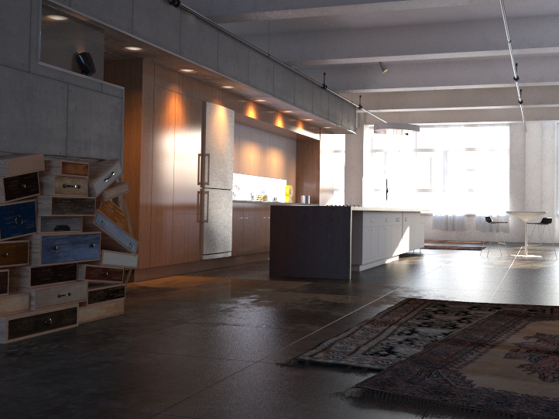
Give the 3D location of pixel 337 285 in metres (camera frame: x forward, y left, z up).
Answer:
(8.26, -0.70, -0.91)

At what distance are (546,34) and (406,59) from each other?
7.44ft

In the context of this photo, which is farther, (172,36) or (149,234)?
(149,234)

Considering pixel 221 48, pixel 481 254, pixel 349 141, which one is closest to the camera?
pixel 221 48

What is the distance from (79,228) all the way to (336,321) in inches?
85.3

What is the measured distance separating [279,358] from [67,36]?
3.98 metres

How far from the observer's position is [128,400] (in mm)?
3275

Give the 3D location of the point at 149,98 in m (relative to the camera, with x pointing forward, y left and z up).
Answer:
(8.55, 1.61, 1.37)

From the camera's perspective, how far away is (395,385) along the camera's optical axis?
3.41m

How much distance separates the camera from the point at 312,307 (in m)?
6.39

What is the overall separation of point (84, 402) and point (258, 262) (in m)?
8.61

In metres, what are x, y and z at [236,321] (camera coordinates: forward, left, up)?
(5.53, 0.34, -0.90)

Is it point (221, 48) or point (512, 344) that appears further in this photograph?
point (221, 48)

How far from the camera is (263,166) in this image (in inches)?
528

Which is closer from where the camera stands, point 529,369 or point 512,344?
point 529,369

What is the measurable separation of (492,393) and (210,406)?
4.41 ft

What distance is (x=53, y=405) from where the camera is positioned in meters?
3.19

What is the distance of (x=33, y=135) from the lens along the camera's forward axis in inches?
236

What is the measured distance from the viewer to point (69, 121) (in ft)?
21.0

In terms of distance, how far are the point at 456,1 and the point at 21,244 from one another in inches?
228

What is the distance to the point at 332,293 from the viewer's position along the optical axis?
24.6 feet

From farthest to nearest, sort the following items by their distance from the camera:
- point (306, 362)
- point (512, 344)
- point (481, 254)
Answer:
point (481, 254) > point (512, 344) > point (306, 362)

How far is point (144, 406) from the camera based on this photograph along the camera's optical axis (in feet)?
10.4
